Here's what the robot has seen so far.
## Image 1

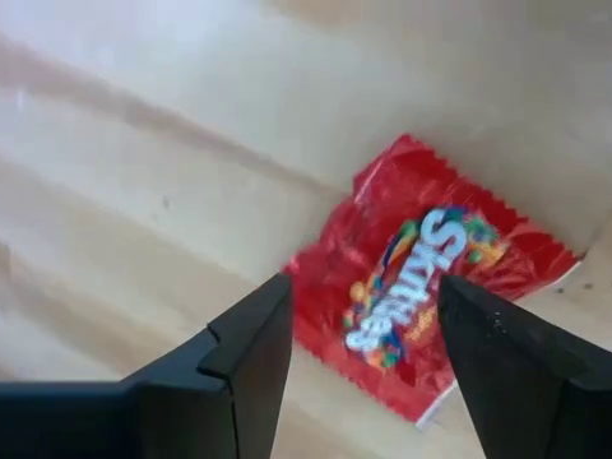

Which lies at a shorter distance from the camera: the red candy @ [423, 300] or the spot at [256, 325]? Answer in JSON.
{"estimate": "spot at [256, 325]"}

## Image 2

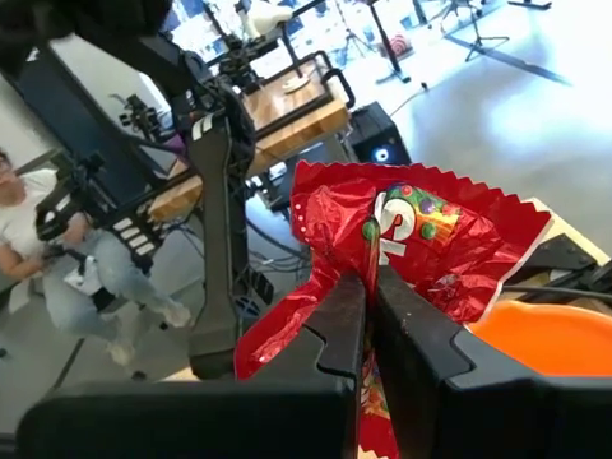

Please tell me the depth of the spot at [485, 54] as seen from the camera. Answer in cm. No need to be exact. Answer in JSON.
{"estimate_cm": 342}

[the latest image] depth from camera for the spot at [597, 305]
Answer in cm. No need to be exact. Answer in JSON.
{"estimate_cm": 40}

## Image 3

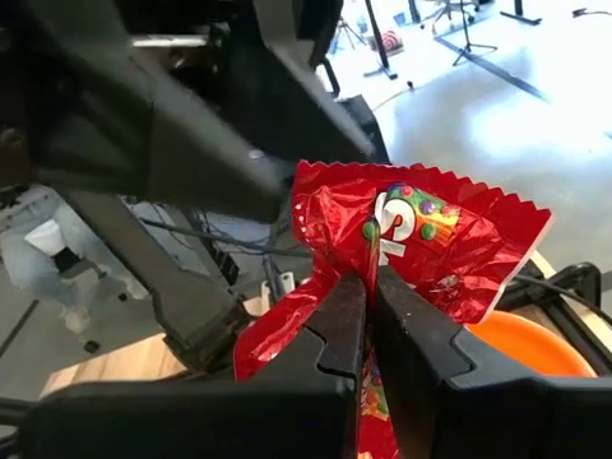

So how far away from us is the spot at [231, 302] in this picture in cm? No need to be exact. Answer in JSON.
{"estimate_cm": 46}

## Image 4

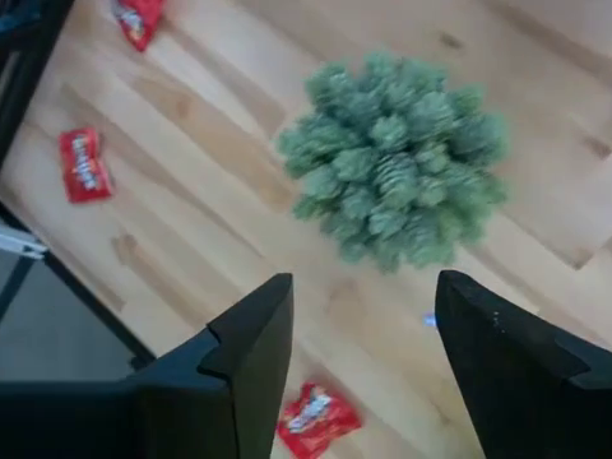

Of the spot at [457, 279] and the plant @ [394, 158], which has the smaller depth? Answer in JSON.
{"estimate": "spot at [457, 279]"}

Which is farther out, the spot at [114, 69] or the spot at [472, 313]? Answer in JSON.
{"estimate": "spot at [114, 69]"}

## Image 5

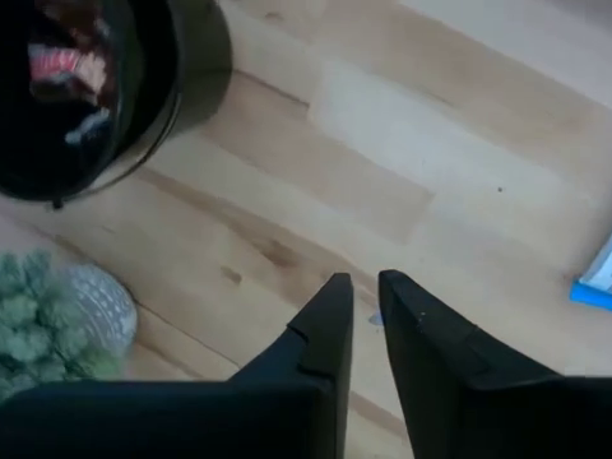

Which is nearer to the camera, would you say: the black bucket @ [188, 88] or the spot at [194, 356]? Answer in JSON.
{"estimate": "black bucket @ [188, 88]"}

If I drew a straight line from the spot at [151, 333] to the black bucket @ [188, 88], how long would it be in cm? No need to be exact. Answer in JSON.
{"estimate_cm": 26}

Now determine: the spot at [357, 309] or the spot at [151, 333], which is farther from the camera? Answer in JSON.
{"estimate": "spot at [151, 333]"}

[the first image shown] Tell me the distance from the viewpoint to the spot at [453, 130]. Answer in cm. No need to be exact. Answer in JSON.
{"estimate_cm": 12}

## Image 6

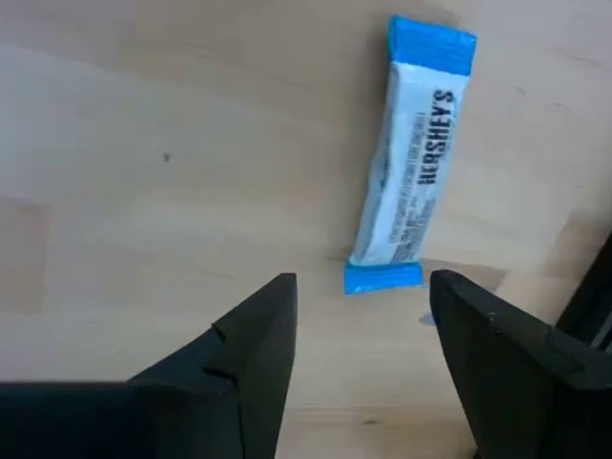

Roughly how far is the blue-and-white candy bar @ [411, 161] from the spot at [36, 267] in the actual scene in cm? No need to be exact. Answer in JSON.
{"estimate_cm": 13}

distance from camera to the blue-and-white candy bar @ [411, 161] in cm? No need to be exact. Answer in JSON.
{"estimate_cm": 14}

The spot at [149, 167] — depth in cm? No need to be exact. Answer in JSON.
{"estimate_cm": 14}

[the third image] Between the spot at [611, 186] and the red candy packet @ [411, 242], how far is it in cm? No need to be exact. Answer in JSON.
{"estimate_cm": 206}

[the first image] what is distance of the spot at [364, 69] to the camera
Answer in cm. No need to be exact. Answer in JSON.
{"estimate_cm": 12}

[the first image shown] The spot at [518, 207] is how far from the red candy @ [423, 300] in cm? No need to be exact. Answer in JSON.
{"estimate_cm": 4}

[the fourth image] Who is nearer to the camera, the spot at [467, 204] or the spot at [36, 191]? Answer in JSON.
{"estimate": "spot at [467, 204]"}

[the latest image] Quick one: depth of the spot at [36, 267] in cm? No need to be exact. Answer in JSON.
{"estimate_cm": 14}

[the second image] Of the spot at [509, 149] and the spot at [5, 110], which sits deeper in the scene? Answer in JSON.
{"estimate": "spot at [5, 110]"}

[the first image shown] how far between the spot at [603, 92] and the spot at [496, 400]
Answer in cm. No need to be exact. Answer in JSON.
{"estimate_cm": 8}

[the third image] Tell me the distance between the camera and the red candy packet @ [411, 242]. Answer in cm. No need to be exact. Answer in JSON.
{"estimate_cm": 11}

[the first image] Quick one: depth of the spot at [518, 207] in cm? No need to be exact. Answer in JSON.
{"estimate_cm": 12}

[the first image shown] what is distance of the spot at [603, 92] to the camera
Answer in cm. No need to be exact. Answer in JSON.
{"estimate_cm": 10}

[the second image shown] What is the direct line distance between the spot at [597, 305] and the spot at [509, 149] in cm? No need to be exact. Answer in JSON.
{"estimate_cm": 203}

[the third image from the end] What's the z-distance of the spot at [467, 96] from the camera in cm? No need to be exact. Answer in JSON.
{"estimate_cm": 25}

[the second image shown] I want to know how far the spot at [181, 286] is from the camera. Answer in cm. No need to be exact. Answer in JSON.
{"estimate_cm": 227}

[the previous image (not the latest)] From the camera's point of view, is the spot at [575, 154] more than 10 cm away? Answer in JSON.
{"estimate": true}

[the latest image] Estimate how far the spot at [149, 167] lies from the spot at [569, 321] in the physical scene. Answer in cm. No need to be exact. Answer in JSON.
{"estimate_cm": 21}

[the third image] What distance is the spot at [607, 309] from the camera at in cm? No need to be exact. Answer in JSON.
{"estimate_cm": 126}

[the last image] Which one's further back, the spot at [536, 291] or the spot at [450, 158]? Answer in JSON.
{"estimate": "spot at [536, 291]"}

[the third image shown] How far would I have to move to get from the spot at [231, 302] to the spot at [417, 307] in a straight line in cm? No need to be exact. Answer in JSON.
{"estimate_cm": 39}

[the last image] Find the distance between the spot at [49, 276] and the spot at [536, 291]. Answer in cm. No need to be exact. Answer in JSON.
{"estimate_cm": 21}

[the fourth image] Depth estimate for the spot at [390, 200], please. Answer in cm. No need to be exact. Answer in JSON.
{"estimate_cm": 23}

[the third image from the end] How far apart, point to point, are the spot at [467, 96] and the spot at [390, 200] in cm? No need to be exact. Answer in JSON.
{"estimate_cm": 9}

